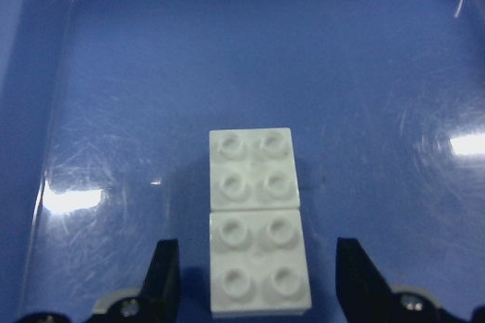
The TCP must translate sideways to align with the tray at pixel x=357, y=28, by 0.057 m right.
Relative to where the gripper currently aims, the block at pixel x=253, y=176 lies 0.002 m left and 0.033 m up.
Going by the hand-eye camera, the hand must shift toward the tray up.
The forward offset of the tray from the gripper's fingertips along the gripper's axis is 0.072 m.
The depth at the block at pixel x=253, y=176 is 0.158 m.
